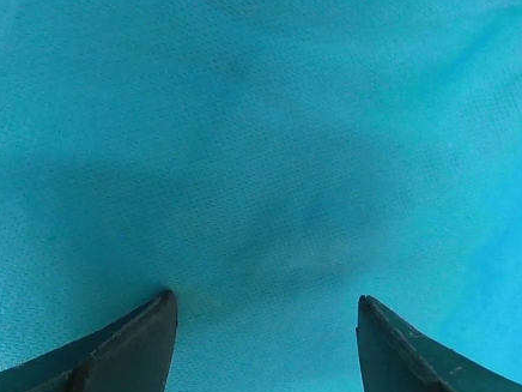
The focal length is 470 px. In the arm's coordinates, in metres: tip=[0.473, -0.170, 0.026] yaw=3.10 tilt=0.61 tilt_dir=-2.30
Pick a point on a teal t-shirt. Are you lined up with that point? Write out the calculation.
Teal t-shirt: at (274, 140)
Spot straight below the gripper: (252, 289)
Gap right in the image ≈ 0.008 m
Gap up in the image ≈ 0.049 m
Image right, in the arm's axes = (cos(yaw), sin(yaw)) = (cos(3.10), sin(3.10)) = (-0.999, 0.042)
Image up, in the arm's axes = (-sin(yaw), cos(yaw)) = (-0.042, -0.999)
Move = gap right · image right + gap up · image up = 0.008 · (-0.999, 0.042) + 0.049 · (-0.042, -0.999) = (-0.010, -0.049) m
New position = tip + move = (0.473, -0.170) + (-0.010, -0.049) = (0.463, -0.219) m
Distance to move = √((-0.010)² + (-0.049)²) = 0.050 m
Lined up (within 0.02 m)? 0.050 ≥ 0.02, so no
